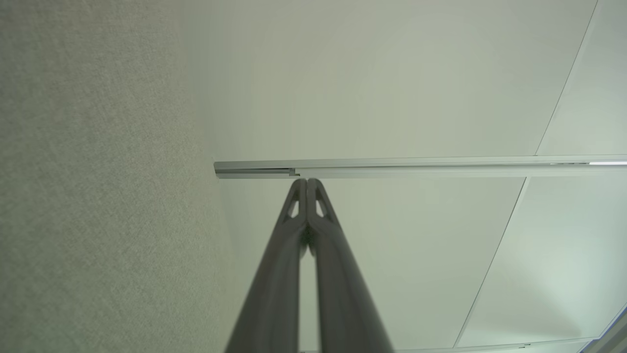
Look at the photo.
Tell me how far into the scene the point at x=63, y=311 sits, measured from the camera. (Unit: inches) That's 5.6 inches.
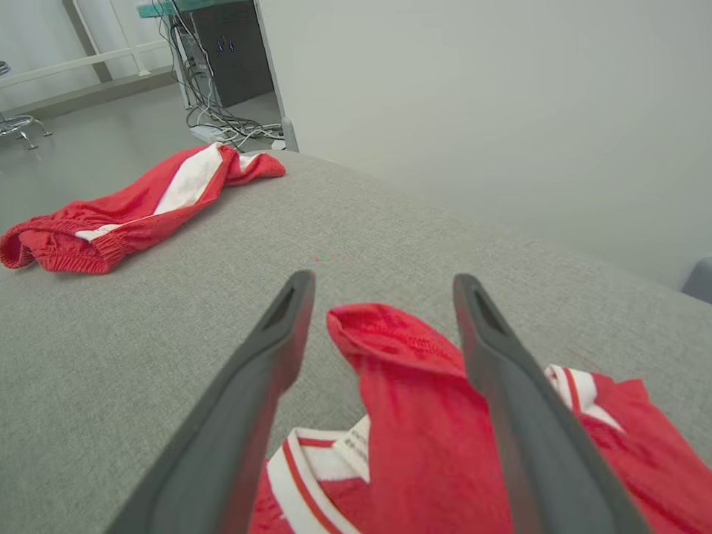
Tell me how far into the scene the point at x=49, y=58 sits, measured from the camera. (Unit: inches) That's 89.0 inches.
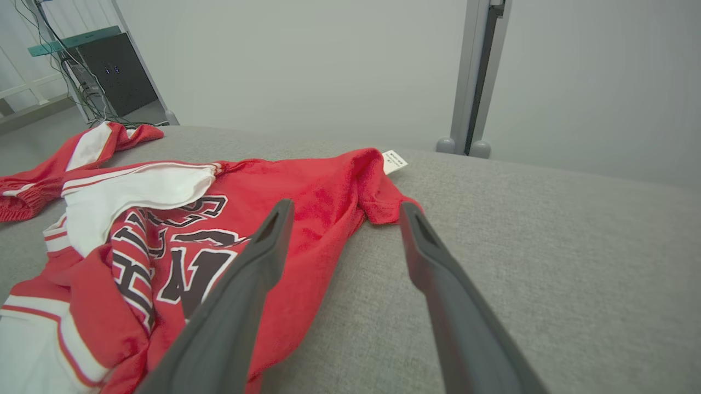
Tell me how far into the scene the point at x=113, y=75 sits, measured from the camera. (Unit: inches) That's 63.8 inches.
